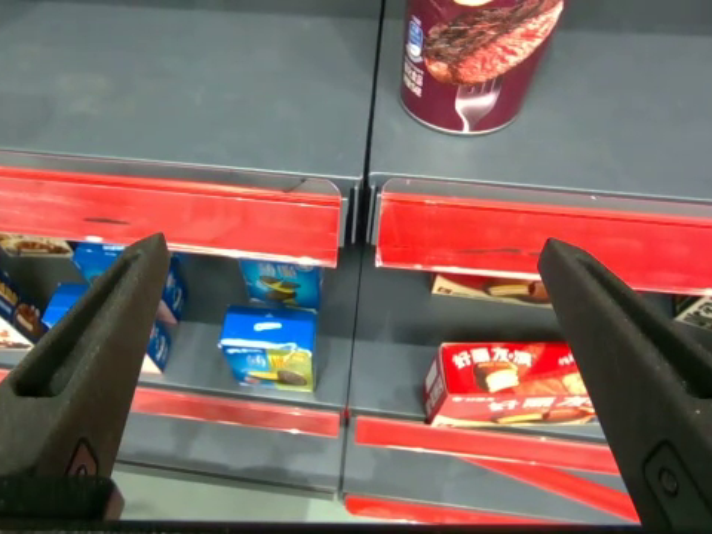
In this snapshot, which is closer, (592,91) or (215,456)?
(592,91)

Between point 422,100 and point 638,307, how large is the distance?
0.20 meters

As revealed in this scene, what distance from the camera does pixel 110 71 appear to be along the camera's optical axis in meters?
0.29

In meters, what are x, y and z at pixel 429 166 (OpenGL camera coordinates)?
(0.039, 0.054, -0.267)

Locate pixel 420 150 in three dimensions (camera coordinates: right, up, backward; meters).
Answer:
(0.035, 0.064, -0.272)

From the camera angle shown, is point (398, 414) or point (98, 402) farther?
point (398, 414)

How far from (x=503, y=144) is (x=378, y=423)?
420mm

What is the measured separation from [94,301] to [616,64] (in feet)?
1.12

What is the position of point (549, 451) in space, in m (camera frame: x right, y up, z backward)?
(0.239, -0.230, -0.621)

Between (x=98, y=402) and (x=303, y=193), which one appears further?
(x=303, y=193)

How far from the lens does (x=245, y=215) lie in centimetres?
26.1

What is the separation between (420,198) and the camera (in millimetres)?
262

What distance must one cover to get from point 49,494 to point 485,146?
0.26 meters

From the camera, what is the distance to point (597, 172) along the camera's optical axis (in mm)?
274

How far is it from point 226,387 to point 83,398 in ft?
1.81

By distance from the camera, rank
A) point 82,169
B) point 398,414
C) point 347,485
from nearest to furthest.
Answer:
1. point 82,169
2. point 398,414
3. point 347,485

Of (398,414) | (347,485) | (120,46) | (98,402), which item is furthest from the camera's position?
(347,485)

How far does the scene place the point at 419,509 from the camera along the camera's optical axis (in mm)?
874

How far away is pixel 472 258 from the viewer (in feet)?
0.93

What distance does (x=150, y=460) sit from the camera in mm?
886

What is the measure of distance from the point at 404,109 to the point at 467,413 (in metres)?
0.38

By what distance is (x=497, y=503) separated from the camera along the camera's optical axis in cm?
87.0

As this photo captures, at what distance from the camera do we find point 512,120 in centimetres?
28.9
